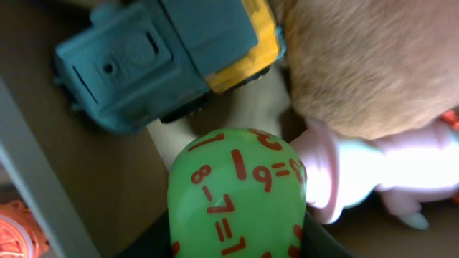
the pink toy located at x=402, y=165 approach depth from the gripper tips ... 32 millimetres
the brown plush located at x=374, y=51 from gripper fingertips ... 81 millimetres
the pink toy located at x=402, y=165 lateral offset from the fingertips ... 93 millimetres right
